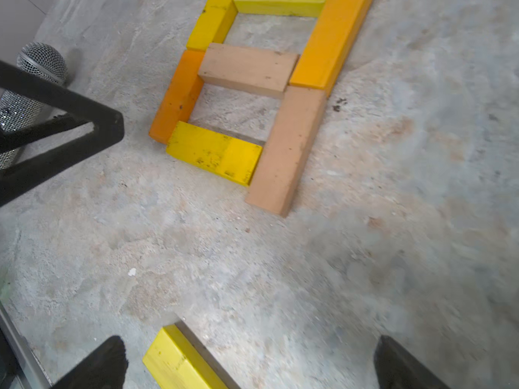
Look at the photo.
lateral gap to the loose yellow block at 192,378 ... 38 millimeters to the left
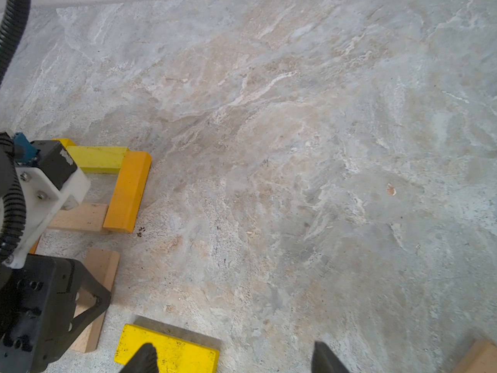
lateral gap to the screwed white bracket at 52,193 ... 134 millimeters to the left
